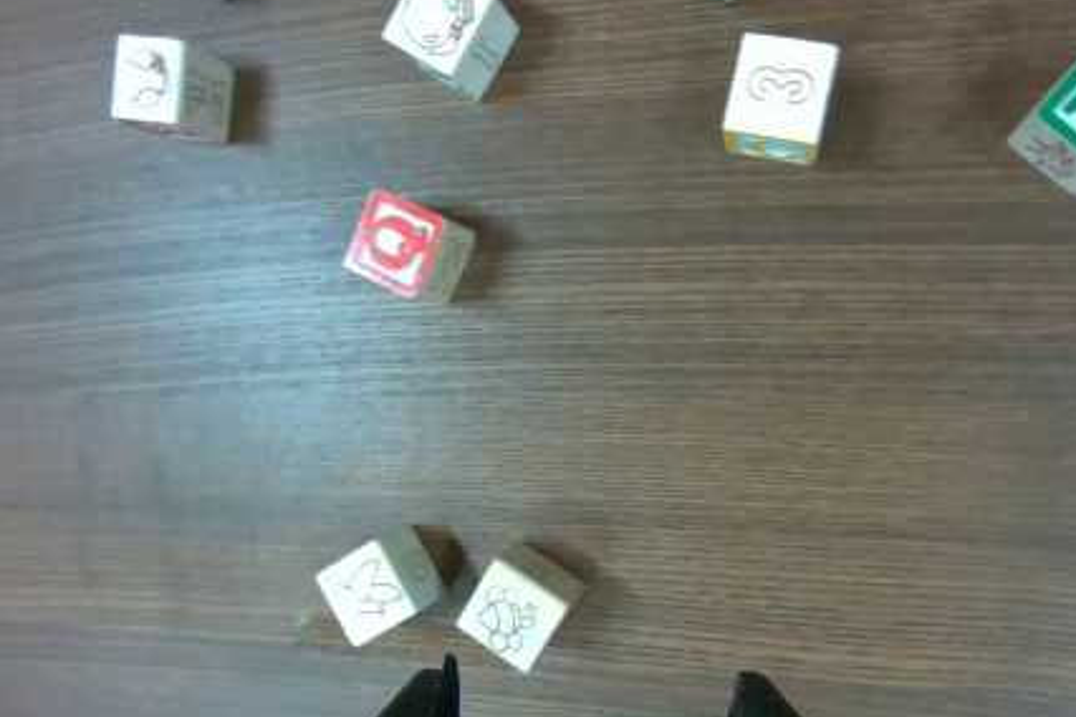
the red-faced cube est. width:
3.8 centimetres.
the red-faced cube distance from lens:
27.9 centimetres.
